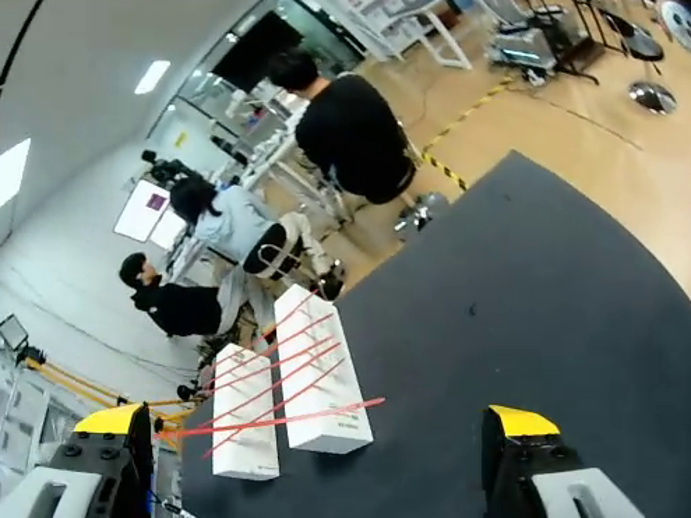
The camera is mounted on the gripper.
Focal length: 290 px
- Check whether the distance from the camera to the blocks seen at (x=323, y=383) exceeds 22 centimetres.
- Yes.
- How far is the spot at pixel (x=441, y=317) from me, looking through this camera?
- 41.7 centimetres.
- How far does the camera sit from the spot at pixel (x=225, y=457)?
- 38.6 centimetres.
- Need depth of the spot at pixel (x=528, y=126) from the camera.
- 144.9 centimetres.
